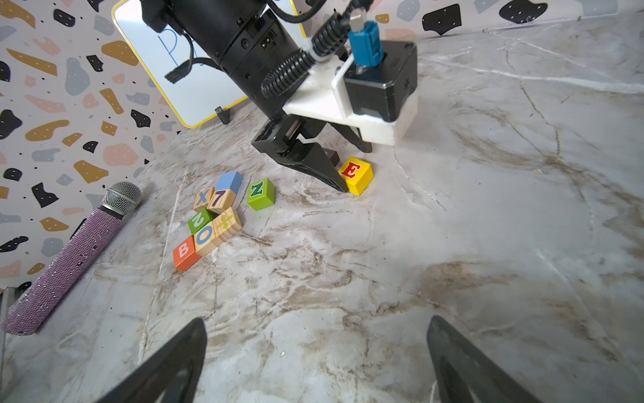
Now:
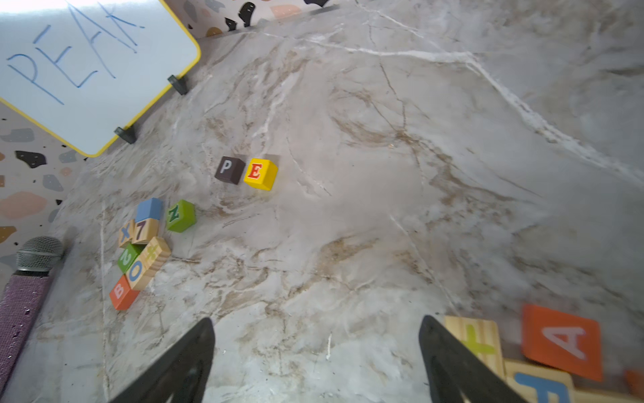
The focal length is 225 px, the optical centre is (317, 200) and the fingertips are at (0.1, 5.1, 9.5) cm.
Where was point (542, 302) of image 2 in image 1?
out of view
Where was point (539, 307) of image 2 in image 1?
out of view
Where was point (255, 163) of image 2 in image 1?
[353, 162]
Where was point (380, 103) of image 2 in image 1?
[521, 125]
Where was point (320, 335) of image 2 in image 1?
[420, 377]
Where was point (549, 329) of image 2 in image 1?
out of view
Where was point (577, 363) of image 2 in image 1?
out of view
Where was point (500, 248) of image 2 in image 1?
out of view
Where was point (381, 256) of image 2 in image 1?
[523, 299]
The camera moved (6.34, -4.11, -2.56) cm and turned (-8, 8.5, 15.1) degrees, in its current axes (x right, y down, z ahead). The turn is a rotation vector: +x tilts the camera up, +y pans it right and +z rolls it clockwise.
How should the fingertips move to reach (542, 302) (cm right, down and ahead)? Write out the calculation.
In image 1: out of view, so can't triangulate
Depth: about 14.9 cm
Right of the camera: about 14.9 cm
Down from the camera: about 6.4 cm
From the fingertips = (right, down, depth) - fingertips = (14.9, 6.4, 14.9) - (0.1, 5.1, 9.5) = (14.8, 1.3, 5.4) cm
If I closed now, would that point be between the fingertips? no
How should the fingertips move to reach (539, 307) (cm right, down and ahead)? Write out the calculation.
In image 1: out of view, so can't triangulate
Depth: about 14.0 cm
Right of the camera: about 13.9 cm
Down from the camera: about 6.2 cm
From the fingertips = (right, down, depth) - fingertips = (13.9, 6.2, 14.0) - (0.1, 5.1, 9.5) = (13.8, 1.1, 4.5) cm
If I closed now, would that point be between the fingertips? no
